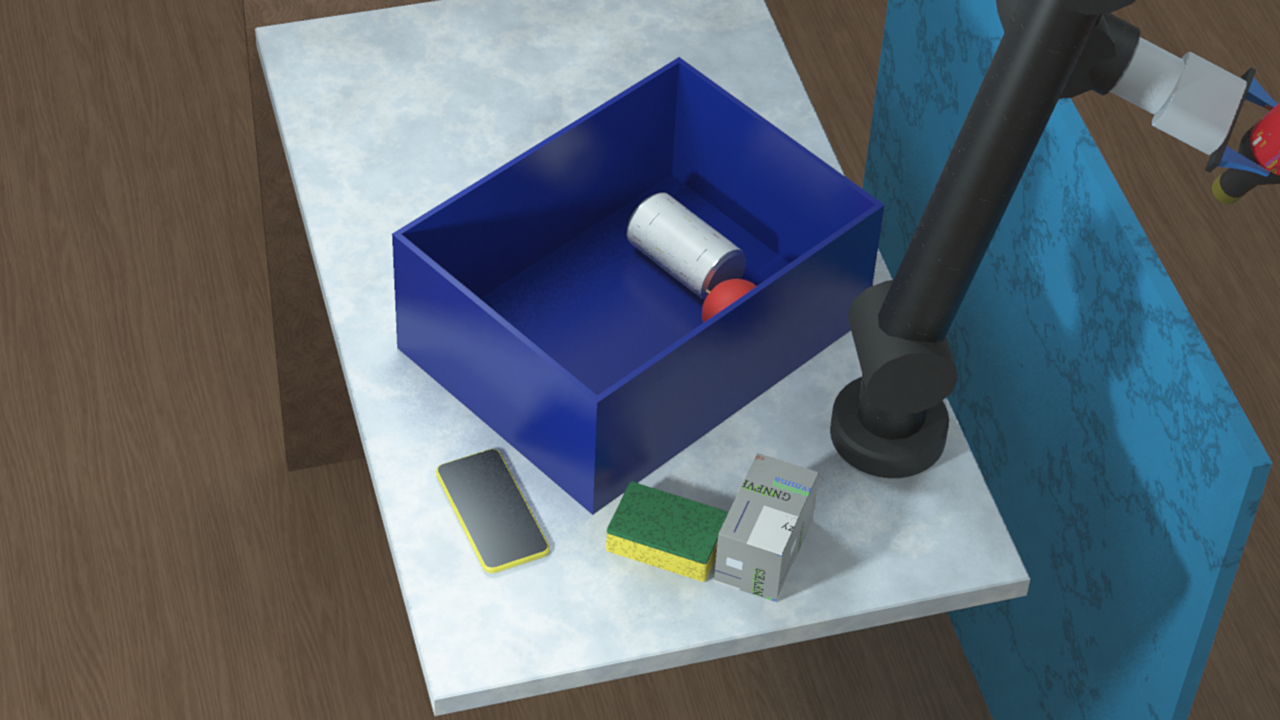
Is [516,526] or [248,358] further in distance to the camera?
[248,358]

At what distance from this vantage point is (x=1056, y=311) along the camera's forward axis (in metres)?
3.012

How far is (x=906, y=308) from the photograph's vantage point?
8.428 feet

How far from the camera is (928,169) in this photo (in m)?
3.360

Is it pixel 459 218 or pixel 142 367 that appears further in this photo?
pixel 142 367

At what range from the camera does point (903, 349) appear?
2583 millimetres

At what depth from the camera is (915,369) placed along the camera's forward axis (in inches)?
102.23

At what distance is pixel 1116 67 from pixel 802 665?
4.239 ft

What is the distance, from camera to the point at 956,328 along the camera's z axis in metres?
3.362

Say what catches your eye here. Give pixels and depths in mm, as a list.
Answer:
- phone (492, 511): 2650 mm
- box (766, 527): 2563 mm

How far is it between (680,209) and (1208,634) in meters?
0.708

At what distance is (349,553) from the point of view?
11.932ft

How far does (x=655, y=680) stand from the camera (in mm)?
3516

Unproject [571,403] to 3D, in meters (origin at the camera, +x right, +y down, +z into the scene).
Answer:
(-0.066, 0.042, 2.575)

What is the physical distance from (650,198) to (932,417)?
0.395 meters

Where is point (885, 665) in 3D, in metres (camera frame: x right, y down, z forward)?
(0.324, 0.404, 3.545)

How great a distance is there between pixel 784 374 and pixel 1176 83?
1.776 ft

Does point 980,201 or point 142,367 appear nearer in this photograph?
point 980,201
